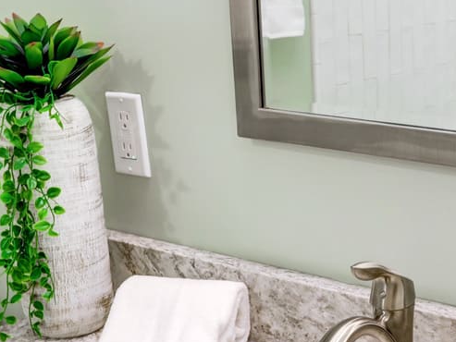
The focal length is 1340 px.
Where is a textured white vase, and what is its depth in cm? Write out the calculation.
Pixel: (75, 224)
Opposite edges: (69, 96), (80, 335)
Size in the image = √((80 - 69)² + (335 - 96)²) = 239 px
Physical size ≈ 26.9 cm
Distance = focal length × physical size / size in the image = 1340 × 26.9 / 239 = 150.8 cm
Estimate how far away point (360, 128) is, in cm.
137.8
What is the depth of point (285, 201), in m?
1.487
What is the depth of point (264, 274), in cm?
149.2
